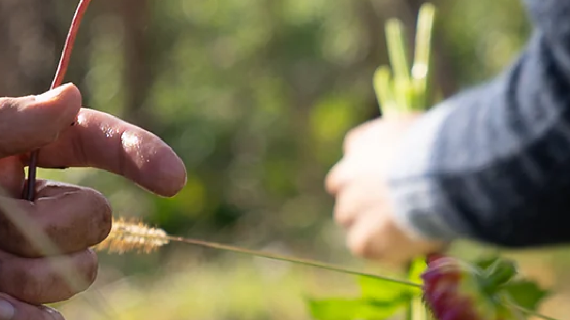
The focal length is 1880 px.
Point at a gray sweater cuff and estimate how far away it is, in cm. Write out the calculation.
Pixel: (422, 180)
Opposite edges: (422, 238), (423, 114)
Span in the image = √((423 − 422)² + (238 − 114)²) = 124 px
Physical span ≈ 8.6 cm
Distance = focal length × physical span ÷ span in the image = 1880 × 8.6 ÷ 124 = 130.4 cm
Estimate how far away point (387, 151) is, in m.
1.331
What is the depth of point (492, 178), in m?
1.290
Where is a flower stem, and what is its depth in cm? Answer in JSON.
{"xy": [64, 60], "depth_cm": 74.8}
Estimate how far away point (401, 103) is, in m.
1.282
